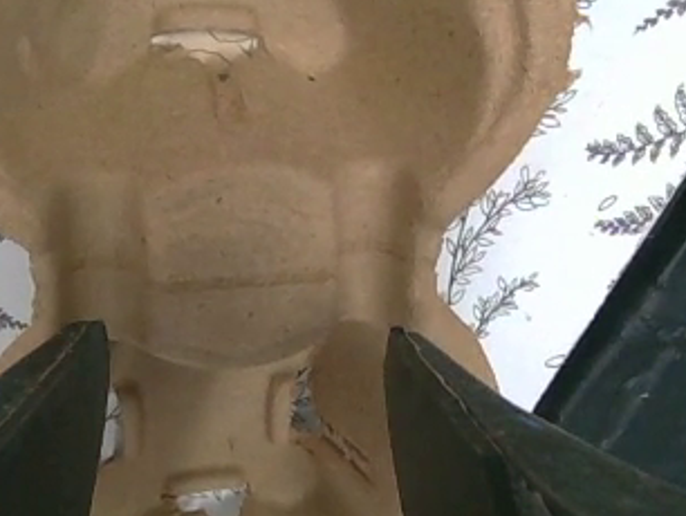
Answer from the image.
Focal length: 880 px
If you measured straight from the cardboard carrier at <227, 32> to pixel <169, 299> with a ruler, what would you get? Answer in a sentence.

The estimated distance from pixel <169, 299> to the cardboard carrier at <227, 32> is 57 mm.

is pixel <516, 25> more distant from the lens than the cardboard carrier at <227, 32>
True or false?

False.

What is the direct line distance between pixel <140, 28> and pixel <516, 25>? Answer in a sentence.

The distance of pixel <140, 28> from pixel <516, 25> is about 69 mm.

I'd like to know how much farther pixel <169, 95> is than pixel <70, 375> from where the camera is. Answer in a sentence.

Taking pixel <70, 375> as the reference, pixel <169, 95> is farther away by 36 mm.

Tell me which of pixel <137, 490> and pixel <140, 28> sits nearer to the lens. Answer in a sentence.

Comparing how far pixel <137, 490> and pixel <140, 28> are from the camera, the nearer is pixel <140, 28>.

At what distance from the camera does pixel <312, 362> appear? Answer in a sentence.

The camera depth at pixel <312, 362> is 199 mm.

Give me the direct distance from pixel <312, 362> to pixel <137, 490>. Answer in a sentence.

The estimated distance from pixel <137, 490> to pixel <312, 362> is 52 mm.

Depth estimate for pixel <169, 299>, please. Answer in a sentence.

The camera depth at pixel <169, 299> is 140 mm.

